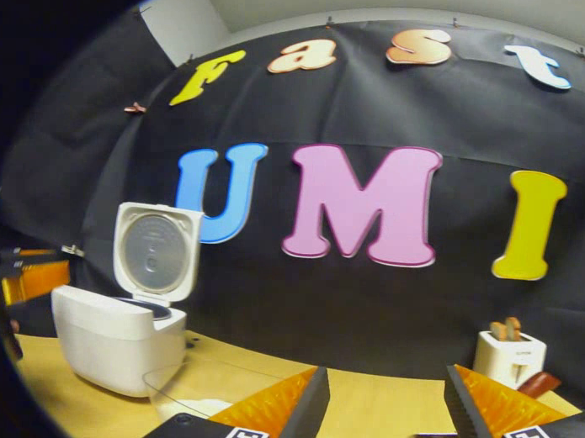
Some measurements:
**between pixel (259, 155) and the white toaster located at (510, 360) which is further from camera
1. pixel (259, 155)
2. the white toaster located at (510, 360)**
1.

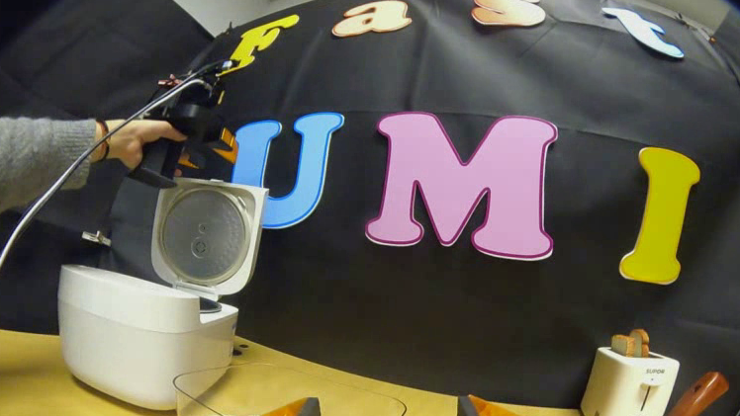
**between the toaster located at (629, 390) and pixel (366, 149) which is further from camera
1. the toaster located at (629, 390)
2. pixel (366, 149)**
2.

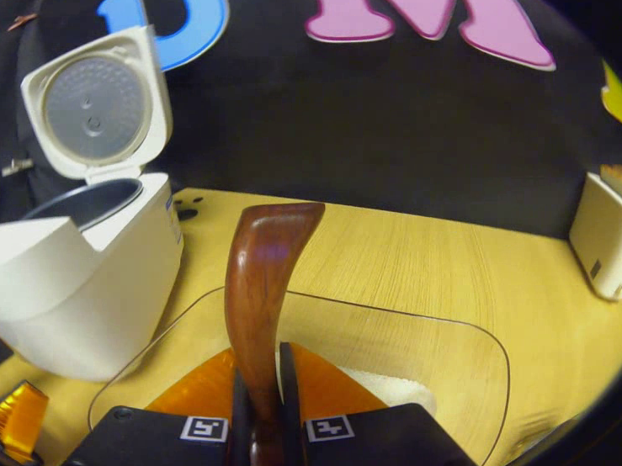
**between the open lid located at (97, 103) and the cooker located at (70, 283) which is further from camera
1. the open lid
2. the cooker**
1.

